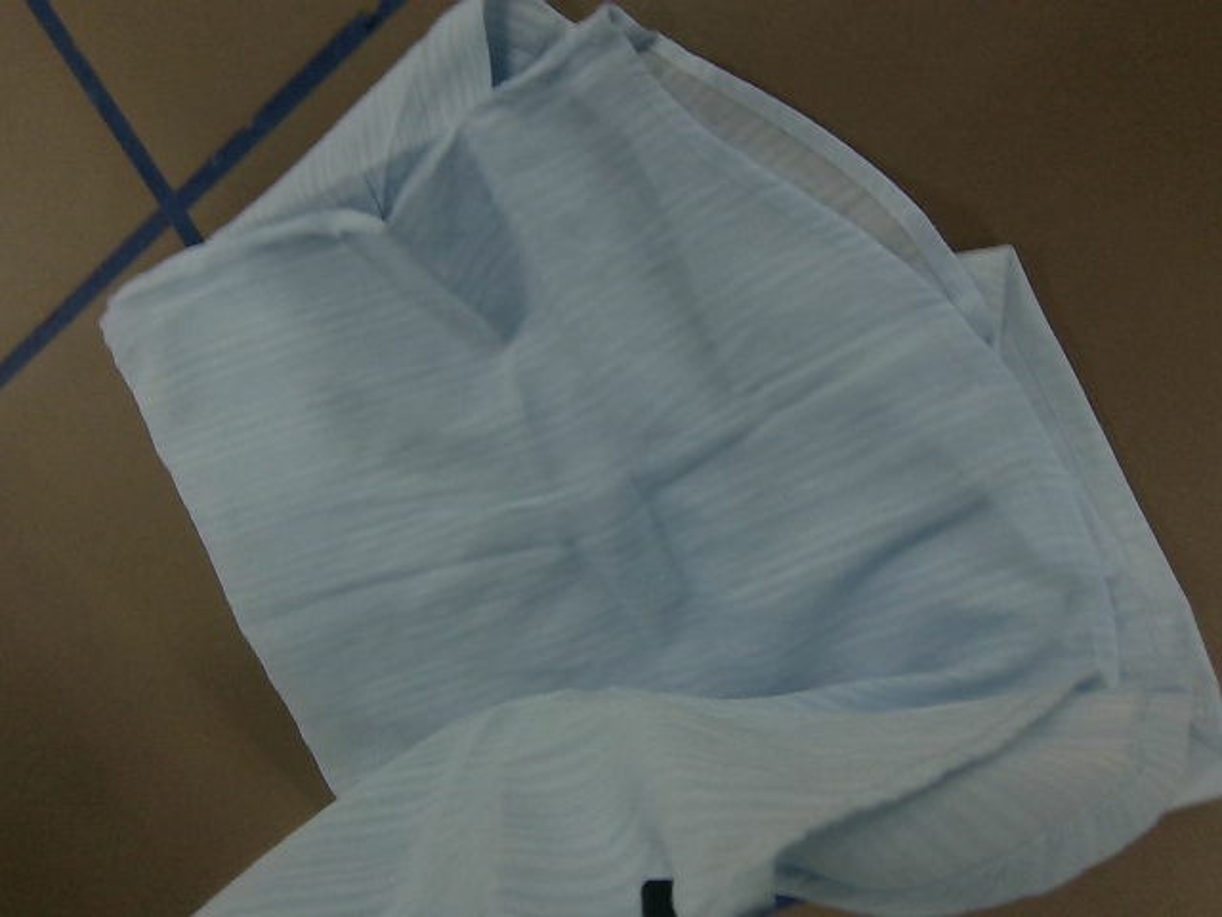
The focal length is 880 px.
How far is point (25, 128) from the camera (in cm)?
40.3
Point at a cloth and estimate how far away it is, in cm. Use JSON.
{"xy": [669, 520], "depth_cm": 34.4}
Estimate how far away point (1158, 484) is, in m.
0.306
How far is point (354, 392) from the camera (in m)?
0.375
